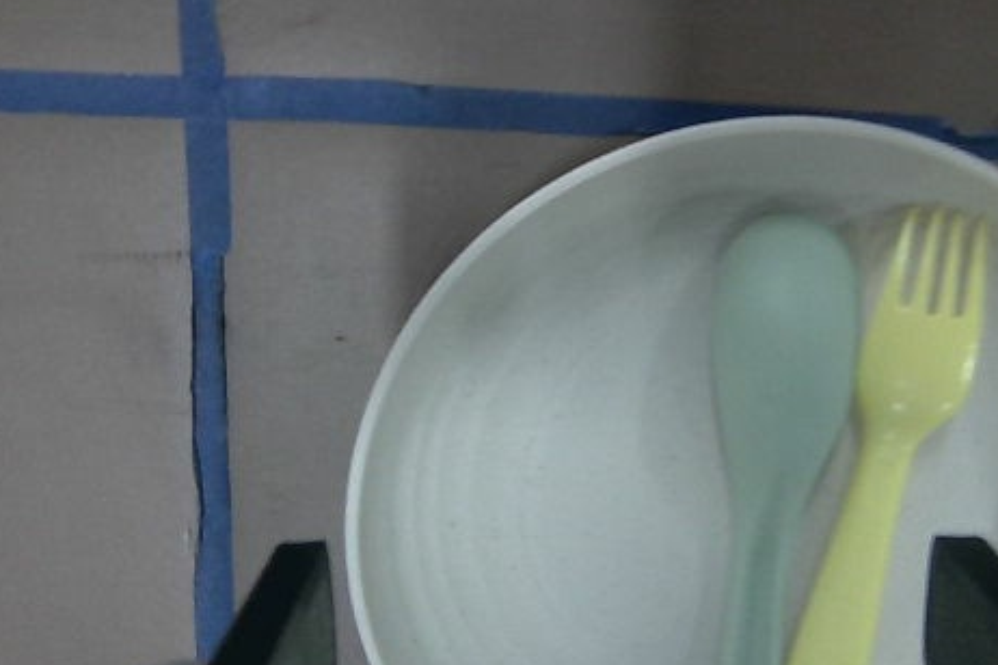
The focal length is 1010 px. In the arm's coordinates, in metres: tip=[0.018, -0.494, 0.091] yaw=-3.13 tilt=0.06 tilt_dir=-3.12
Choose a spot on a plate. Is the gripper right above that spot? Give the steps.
Plate: at (541, 506)
Spot straight below the gripper: (587, 400)
Error right in the image ≈ -0.011 m
Error up in the image ≈ -0.029 m
Image right, in the arm's axes = (cos(yaw), sin(yaw)) = (cos(-3.13), sin(-3.13)) = (-1.000, -0.012)
Image up, in the arm's axes = (-sin(yaw), cos(yaw)) = (0.012, -1.000)
Move = error right × image right + error up × image up = -0.011 × (-1.000, -0.012) + (-0.029) × (0.012, -1.000) = (0.011, 0.029) m
Target = tip + move = (0.018, -0.494) + (0.011, 0.029) = (0.029, -0.465) m
Distance to move = √(0.011² + 0.029²) = 0.031 m
Lined up (within 0.02 m)? 0.031 ≥ 0.02, so no
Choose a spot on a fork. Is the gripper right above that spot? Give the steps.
Fork: at (919, 348)
Spot straight below the gripper: (587, 400)
Error right in the image ≈ 0.076 m
Error up in the image ≈ 0.015 m
Image right, in the arm's axes = (cos(yaw), sin(yaw)) = (cos(-3.13), sin(-3.13)) = (-1.000, -0.012)
Image up, in the arm's axes = (-sin(yaw), cos(yaw)) = (0.012, -1.000)
Move = error right × image right + error up × image up = 0.076 × (-1.000, -0.012) + 0.015 × (0.012, -1.000) = (-0.076, -0.016) m
Target = tip + move = (0.018, -0.494) + (-0.076, -0.016) = (-0.058, -0.510) m
Distance to move = √((-0.076)² + (-0.016)²) = 0.078 m
Lined up (within 0.02 m)? 0.078 ≥ 0.02, so no
